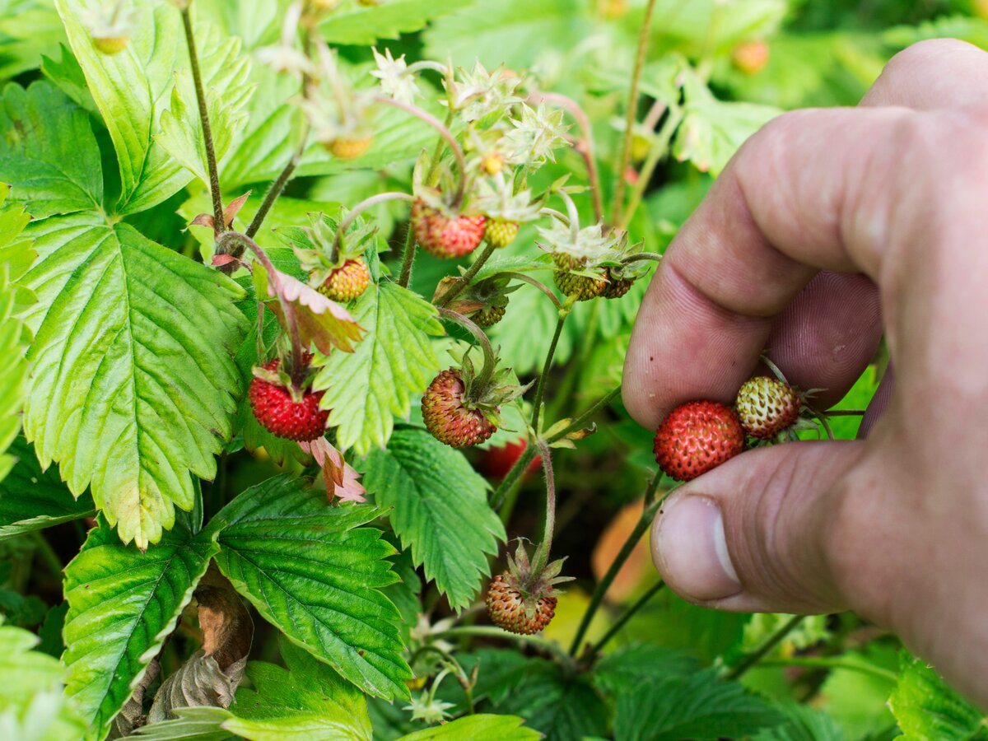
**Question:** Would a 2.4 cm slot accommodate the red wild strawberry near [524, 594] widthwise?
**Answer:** yes

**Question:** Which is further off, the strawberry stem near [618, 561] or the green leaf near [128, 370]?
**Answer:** The strawberry stem is more distant.

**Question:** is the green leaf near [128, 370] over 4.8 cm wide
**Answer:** no

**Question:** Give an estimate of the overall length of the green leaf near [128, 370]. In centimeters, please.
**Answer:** I'd put the green leaf near [128, 370] at 4.8 cm.

